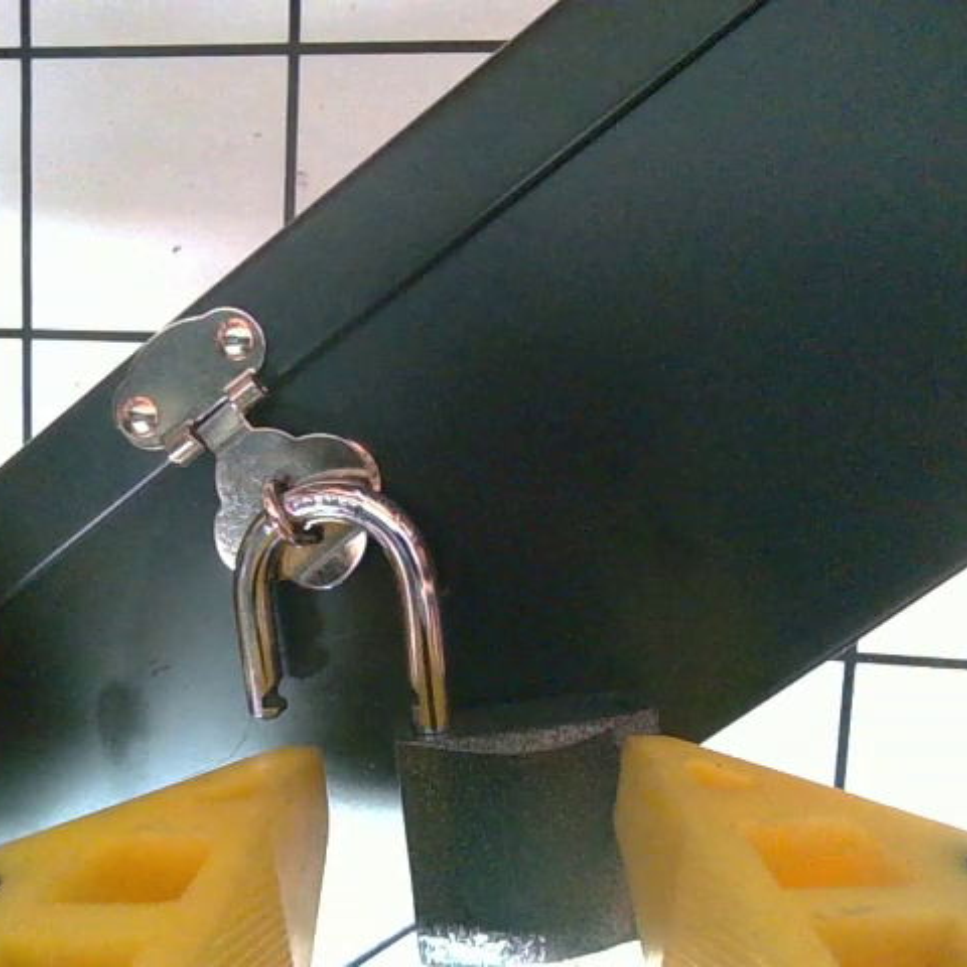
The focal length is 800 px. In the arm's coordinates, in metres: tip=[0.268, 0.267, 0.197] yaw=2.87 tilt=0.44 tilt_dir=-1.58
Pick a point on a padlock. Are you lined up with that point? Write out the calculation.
Padlock: at (516, 837)
Where the gripper would land: (472, 785)
Offset right in the image ≈ 0.005 m
Offset up in the image ≈ -0.004 m
Image right, in the arm's axes = (cos(yaw), sin(yaw)) = (cos(2.87), sin(2.87)) = (-0.963, 0.268)
Image up, in the arm's axes = (-sin(yaw), cos(yaw)) = (-0.268, -0.963)
Move = offset right × image right + offset up × image up = 0.005 × (-0.963, 0.268) + (-0.004) × (-0.268, -0.963) = (-0.004, 0.005) m
Target = tip + move = (0.268, 0.267) + (-0.004, 0.005) = (0.264, 0.272) m
Length of the move = √((-0.004)² + 0.005²) = 0.006 m
Lined up (within 0.02 m)? 0.006 < 0.02, so yes
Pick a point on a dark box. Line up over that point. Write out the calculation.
Dark box: at (720, 343)
Where the gripper would land: (472, 785)
Offset right in the image ≈ 0.030 m
Offset up in the image ≈ 0.052 m
Image right, in the arm's axes = (cos(yaw), sin(yaw)) = (cos(2.87), sin(2.87)) = (-0.963, 0.268)
Image up, in the arm's axes = (-sin(yaw), cos(yaw)) = (-0.268, -0.963)
Move = offset right × image right + offset up × image up = 0.030 × (-0.963, 0.268) + 0.052 × (-0.268, -0.963) = (-0.043, -0.042) m
Target = tip + move = (0.268, 0.267) + (-0.043, -0.042) = (0.225, 0.225) m
Length of the move = √((-0.043)² + (-0.042)²) = 0.060 m
Lined up already (within 0.02 m)? 0.060 ≥ 0.02, so no
